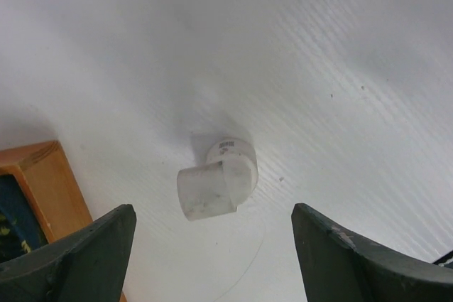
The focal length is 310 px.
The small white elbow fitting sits 18.0 cm from the camera.
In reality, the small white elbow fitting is 5.3 cm wide.
